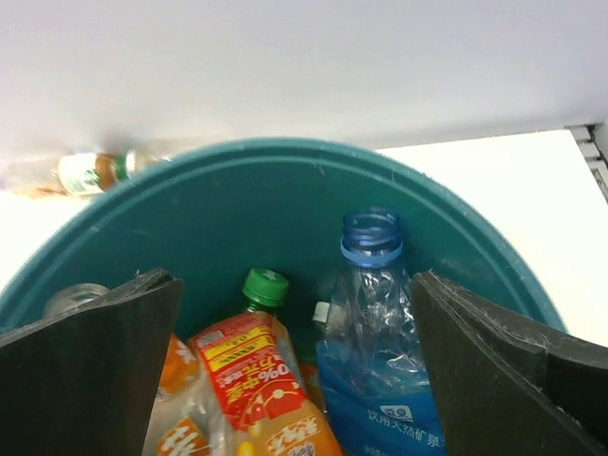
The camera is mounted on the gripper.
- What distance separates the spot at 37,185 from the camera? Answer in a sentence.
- From the viewpoint of this photo, the spot at 37,185 is 21.3 in away.
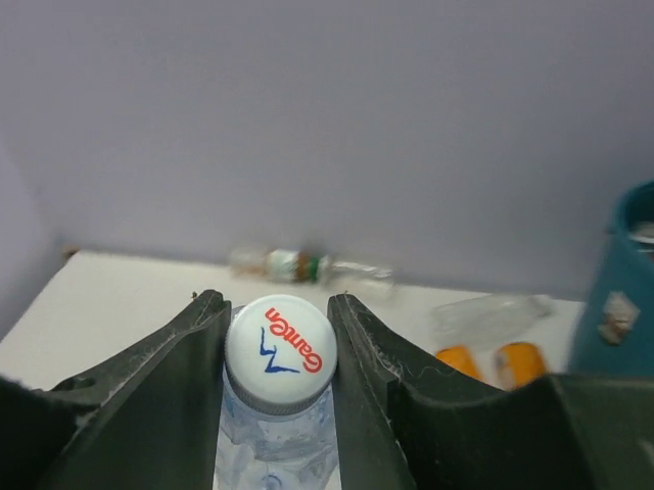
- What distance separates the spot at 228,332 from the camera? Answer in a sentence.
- From the viewpoint of this photo, the spot at 228,332 is 4.7 in away.
